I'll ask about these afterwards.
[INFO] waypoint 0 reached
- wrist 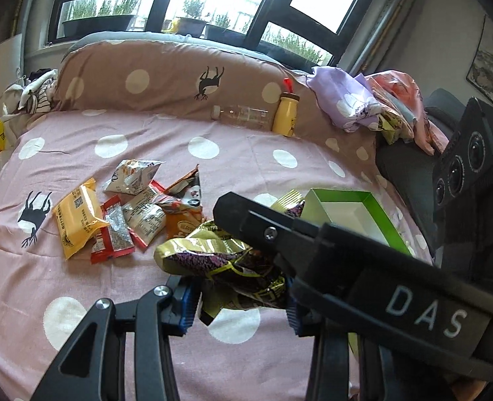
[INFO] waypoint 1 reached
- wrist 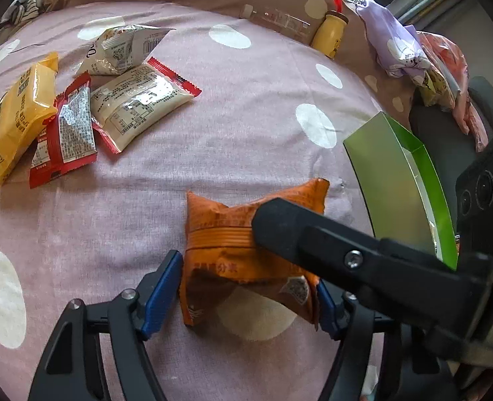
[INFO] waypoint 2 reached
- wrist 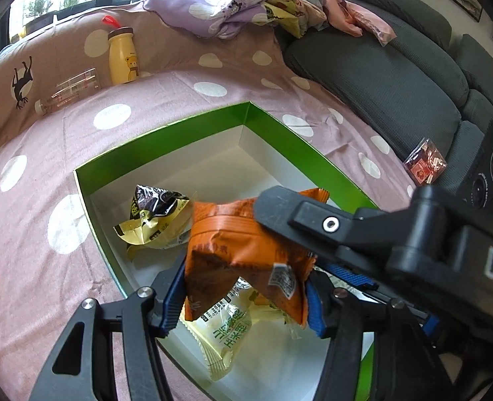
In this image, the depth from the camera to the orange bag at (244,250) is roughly 0.079 meters.
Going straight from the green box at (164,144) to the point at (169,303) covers 0.150 meters.
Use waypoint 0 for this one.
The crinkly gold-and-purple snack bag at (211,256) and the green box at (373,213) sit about 0.435 meters from each other.
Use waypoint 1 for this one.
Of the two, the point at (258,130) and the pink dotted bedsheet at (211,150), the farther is the point at (258,130).
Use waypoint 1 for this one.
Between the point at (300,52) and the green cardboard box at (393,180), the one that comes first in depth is the green cardboard box at (393,180).
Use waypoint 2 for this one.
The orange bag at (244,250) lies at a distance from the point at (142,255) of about 0.129 meters.
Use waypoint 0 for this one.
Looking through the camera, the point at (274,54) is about 1.101 meters away.
